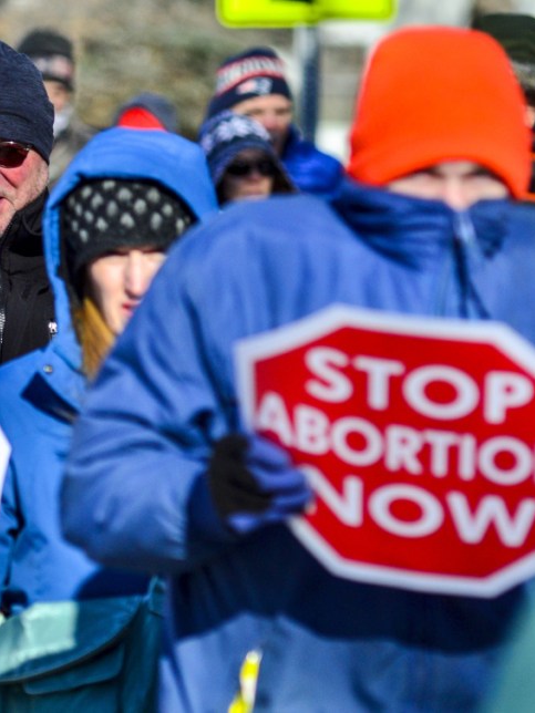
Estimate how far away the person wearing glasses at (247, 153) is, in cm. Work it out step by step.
Edge pixels: (228, 111), (256, 198)
Real size: about 29.0 cm
Size in the image = sqrt((256 - 228)^2 + (198 - 111)^2) = 91 px
Focal length: about 3910 px
Depth = focal length * real size / size in the image = 3910 * 29.0 / 91 = 1246.0 cm
